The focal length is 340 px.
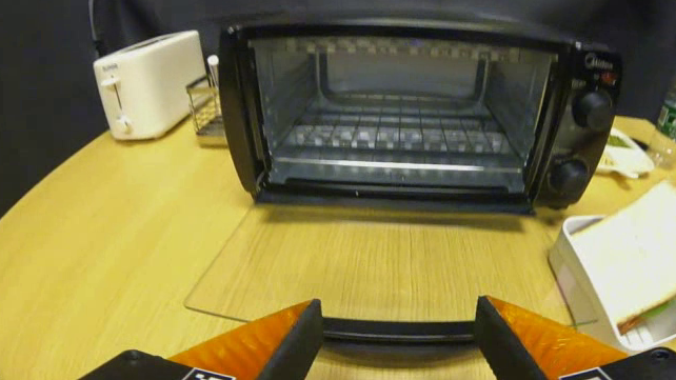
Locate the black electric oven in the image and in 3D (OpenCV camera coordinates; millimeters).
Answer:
[409,103], at (95, -134, 438)

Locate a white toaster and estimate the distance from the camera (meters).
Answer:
(148, 82), 0.412 meters

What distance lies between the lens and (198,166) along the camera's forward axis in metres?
0.40

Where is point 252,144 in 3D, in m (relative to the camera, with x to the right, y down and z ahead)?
(-0.077, -0.043, 0.288)

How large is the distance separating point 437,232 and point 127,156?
1.461ft

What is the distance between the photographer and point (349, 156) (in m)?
0.33

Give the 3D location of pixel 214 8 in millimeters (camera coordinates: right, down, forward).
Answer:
(-284, -416, 580)

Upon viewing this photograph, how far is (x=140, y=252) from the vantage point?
0.28 metres

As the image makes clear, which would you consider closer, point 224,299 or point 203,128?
point 224,299

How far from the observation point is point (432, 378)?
0.18m

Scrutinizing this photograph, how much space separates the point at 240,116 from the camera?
0.874 feet

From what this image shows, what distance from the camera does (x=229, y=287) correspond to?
25.1 centimetres

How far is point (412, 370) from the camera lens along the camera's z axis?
184mm

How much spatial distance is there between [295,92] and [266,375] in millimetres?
328

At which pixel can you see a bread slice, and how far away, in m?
(650, 258), 0.145 m

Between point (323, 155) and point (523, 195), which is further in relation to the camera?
point (323, 155)

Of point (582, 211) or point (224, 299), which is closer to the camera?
point (224, 299)

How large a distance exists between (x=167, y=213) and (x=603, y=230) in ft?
1.32

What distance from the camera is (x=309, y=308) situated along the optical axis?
0.468 feet

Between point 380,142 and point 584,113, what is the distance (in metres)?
0.21

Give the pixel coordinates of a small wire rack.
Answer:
(205, 106)

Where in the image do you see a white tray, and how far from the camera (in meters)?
[571,272], 0.200 meters
